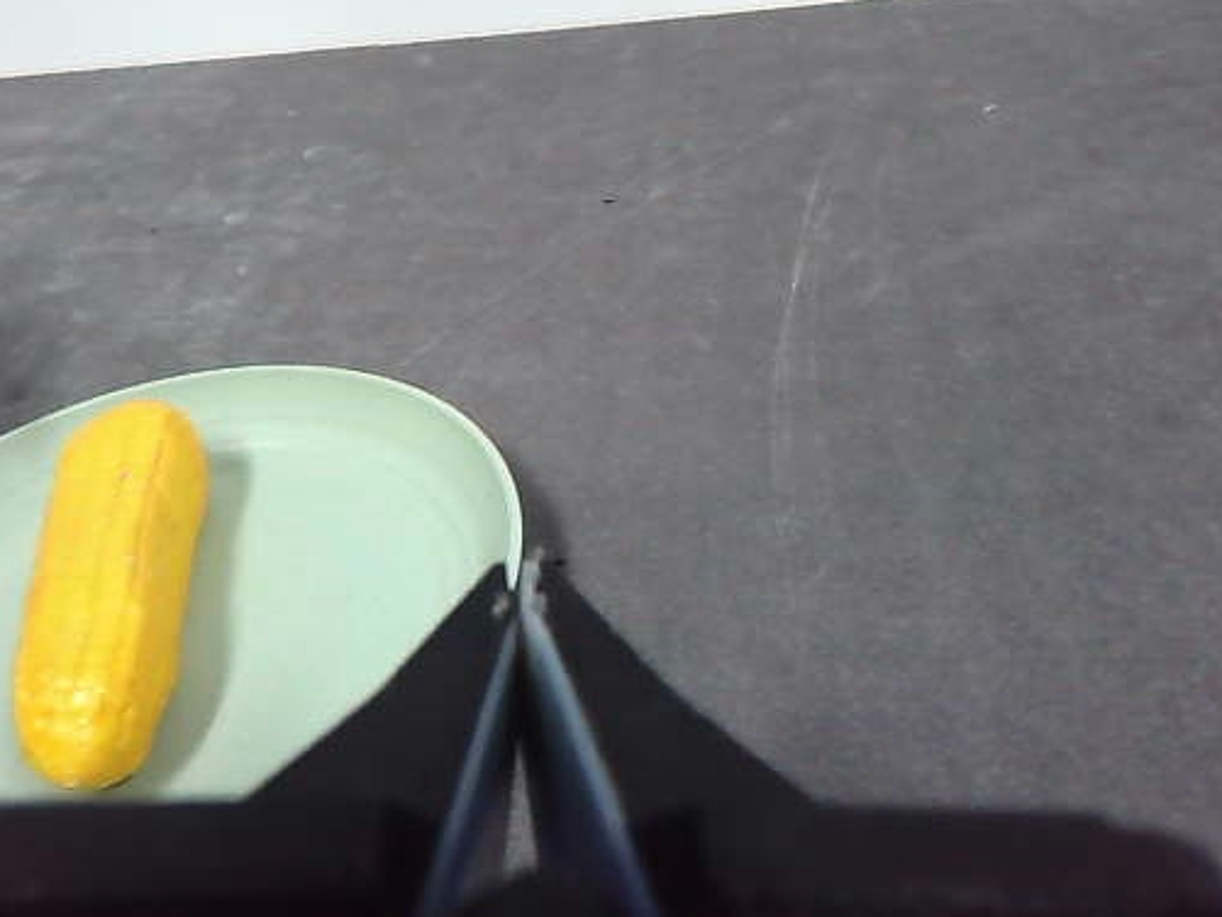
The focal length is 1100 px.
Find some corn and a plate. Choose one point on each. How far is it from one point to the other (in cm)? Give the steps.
Corn: at (98, 654), depth ≈ 25.5 cm
Plate: at (364, 503), depth ≈ 33.7 cm
Difference in the image plane ≈ 5.6 cm
Depth difference = 33.7 − 25.5 = 8.2 cm
Distance = √(difference in the image plane² + depth difference²) = √(5.6² + 8.2²) = 9.9 cm
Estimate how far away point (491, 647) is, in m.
0.105
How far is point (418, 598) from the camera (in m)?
0.301
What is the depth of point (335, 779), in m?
0.081
